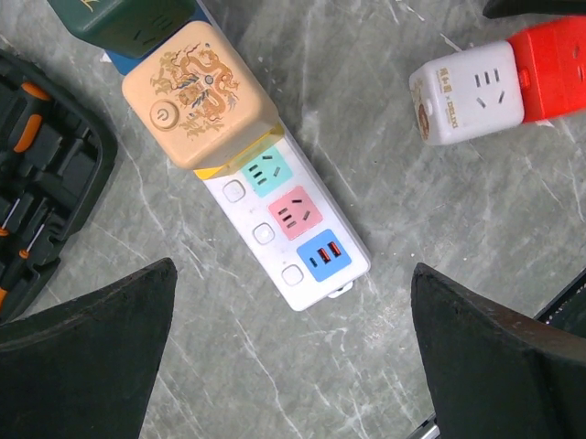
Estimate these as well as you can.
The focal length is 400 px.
Which direction on screen, down or up, brings the dark green plug near (125, 26) to the white power strip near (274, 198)?
down
To get to the white power strip, which way along the depth axis does the dark green plug near (125, 26) move, closer to the camera or farther from it?
farther
to line up with the dark green plug near (125, 26), should the gripper go left or right?
left
